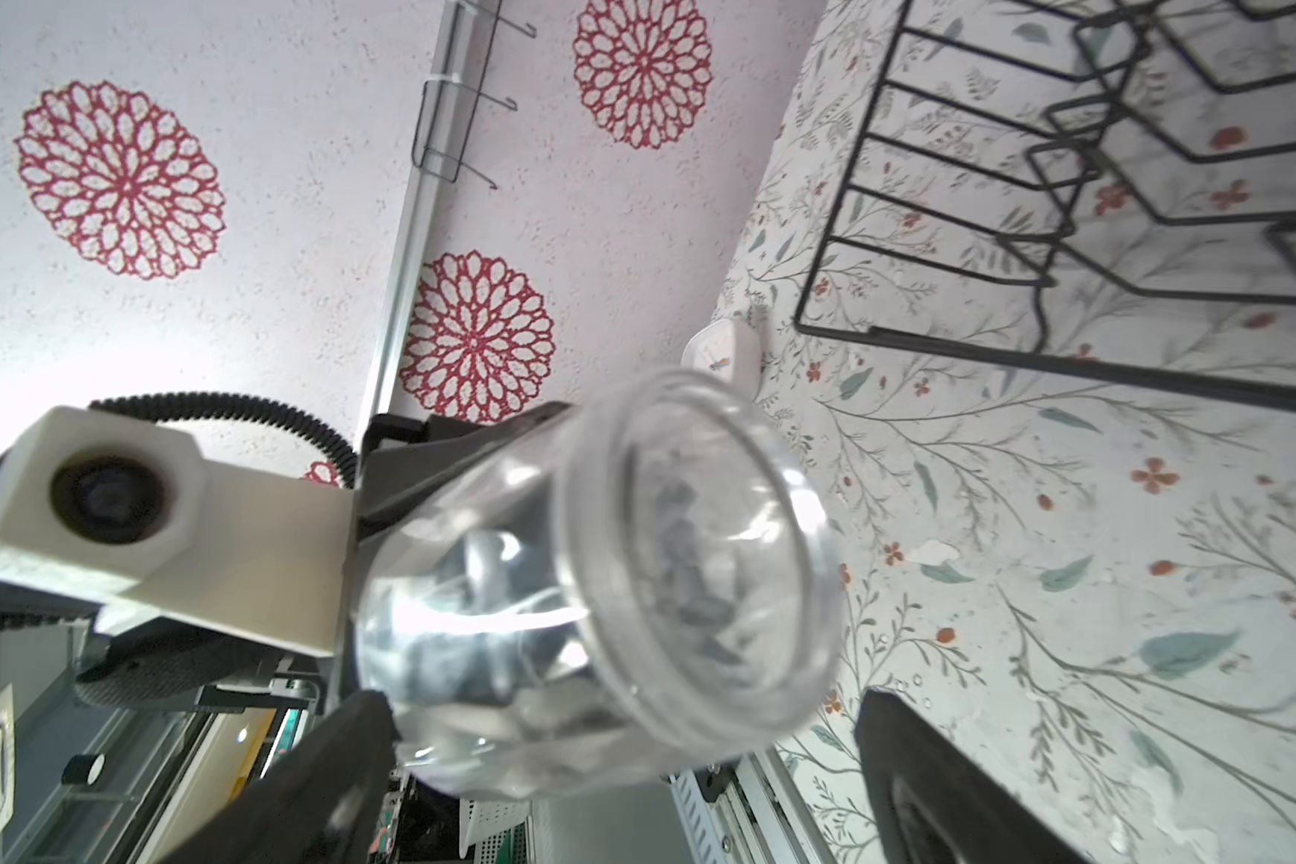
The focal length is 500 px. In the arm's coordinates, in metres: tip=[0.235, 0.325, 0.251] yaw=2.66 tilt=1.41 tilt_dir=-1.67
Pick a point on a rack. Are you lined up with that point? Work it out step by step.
Rack: at (1132, 32)
Going straight down, the gripper lands at: (1274, 803)
Error right in the image ≈ 0.138 m (as if seen from straight overhead; perspective puts the point's pixel left of the landing spot)
Error up in the image ≈ 0.300 m
Image right, in the arm's axes = (cos(yaw), sin(yaw)) = (cos(2.66), sin(2.66)) = (-0.886, 0.463)
Image up, in the arm's axes = (-sin(yaw), cos(yaw)) = (-0.463, -0.886)
Move = error right * image right + error up * image up = 0.138 * (-0.886, 0.463) + 0.300 * (-0.463, -0.886) = (-0.261, -0.202) m
Target = tip + move = (0.235, 0.325) + (-0.261, -0.202) = (-0.026, 0.123) m
Length of the move = sqrt((-0.261)^2 + (-0.202)^2) = 0.330 m
Lined up (within 0.02 m)? 0.330 >= 0.02, so no
